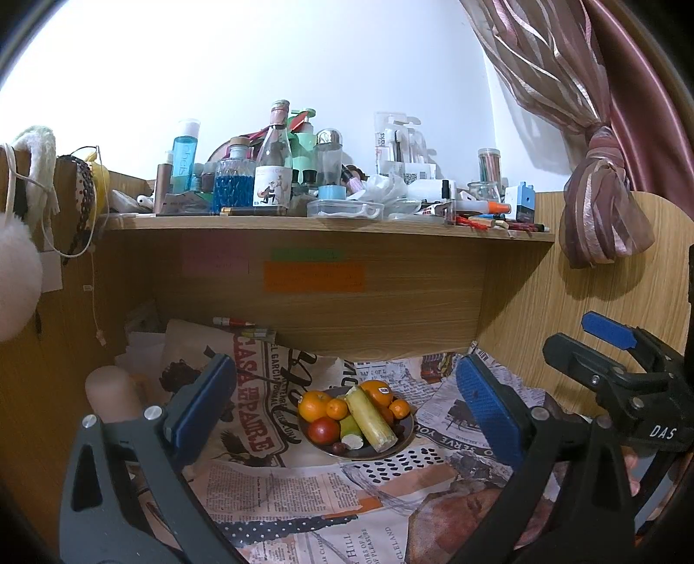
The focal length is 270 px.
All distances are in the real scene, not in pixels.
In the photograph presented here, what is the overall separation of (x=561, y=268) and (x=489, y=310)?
0.241 meters

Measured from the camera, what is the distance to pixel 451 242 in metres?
0.577

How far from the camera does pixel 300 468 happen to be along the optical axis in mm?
309

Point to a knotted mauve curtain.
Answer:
(601,191)

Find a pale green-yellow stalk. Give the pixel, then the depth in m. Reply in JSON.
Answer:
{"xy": [371, 418], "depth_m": 0.354}

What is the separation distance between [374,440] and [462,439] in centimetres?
16.5

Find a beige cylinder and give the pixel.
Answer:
(114, 395)

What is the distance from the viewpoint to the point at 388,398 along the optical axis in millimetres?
427

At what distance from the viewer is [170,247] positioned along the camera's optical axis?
46.0 cm

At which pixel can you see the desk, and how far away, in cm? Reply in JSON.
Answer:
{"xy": [434, 490], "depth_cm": 25.7}

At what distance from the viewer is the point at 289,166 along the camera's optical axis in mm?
328

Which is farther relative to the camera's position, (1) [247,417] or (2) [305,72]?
(2) [305,72]

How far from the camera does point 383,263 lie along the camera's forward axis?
1.830 feet

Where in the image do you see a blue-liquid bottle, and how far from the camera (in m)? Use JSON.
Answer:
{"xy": [233, 182], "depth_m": 0.313}

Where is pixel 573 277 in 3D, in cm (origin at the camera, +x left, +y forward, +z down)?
(-39.9, 34.4, -0.5)

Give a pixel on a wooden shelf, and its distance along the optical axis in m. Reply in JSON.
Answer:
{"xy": [330, 224], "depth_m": 0.307}

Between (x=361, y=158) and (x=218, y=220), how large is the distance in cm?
35.4

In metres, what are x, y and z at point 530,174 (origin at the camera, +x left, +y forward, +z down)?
(-0.423, 0.471, -0.242)

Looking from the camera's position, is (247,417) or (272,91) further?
(272,91)

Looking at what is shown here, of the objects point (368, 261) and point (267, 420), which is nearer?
point (267, 420)

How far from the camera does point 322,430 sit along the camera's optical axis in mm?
344

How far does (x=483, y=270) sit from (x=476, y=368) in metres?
0.596

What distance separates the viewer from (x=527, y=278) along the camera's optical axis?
1.516 feet
